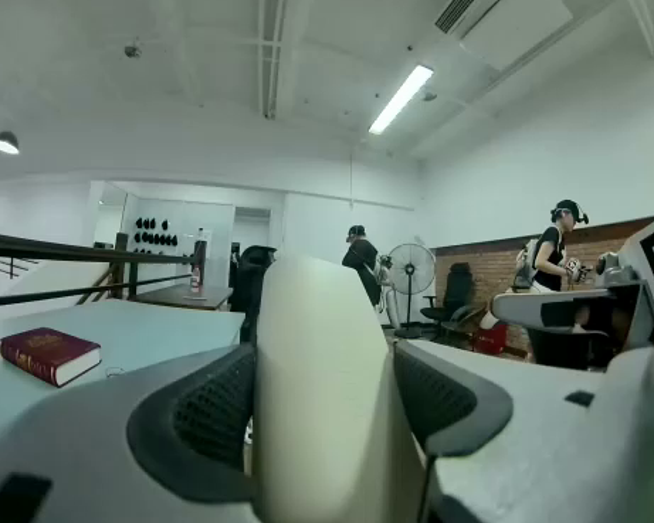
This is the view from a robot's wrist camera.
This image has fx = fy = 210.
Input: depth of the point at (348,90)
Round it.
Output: Roughly 227 centimetres
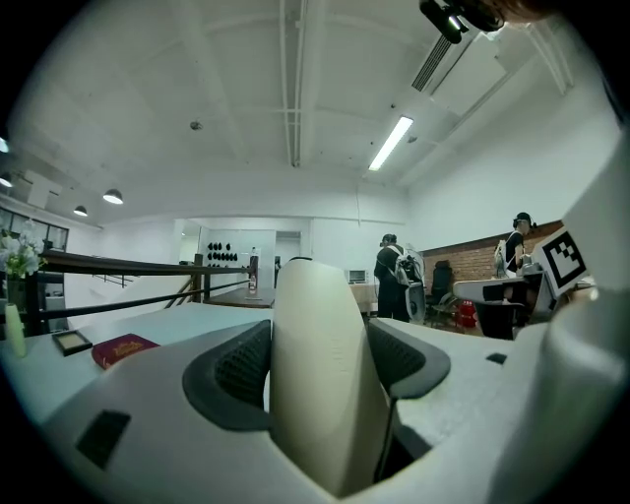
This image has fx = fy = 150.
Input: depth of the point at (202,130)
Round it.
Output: Roughly 189 centimetres
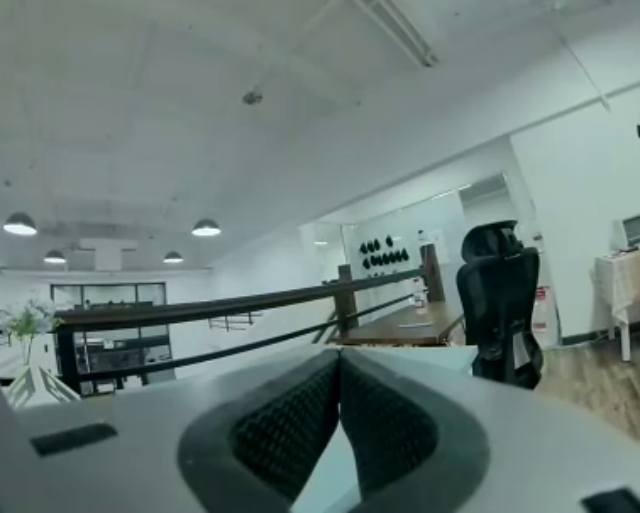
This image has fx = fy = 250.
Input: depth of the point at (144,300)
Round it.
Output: Roughly 569 centimetres
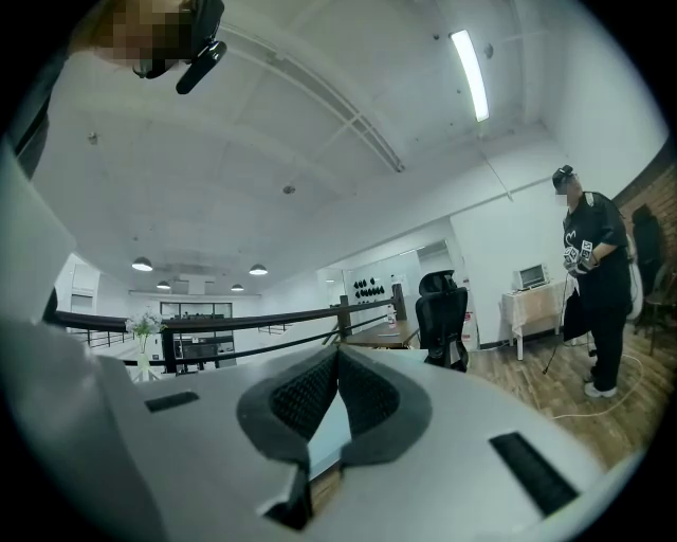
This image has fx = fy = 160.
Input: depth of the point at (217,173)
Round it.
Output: Roughly 217 centimetres
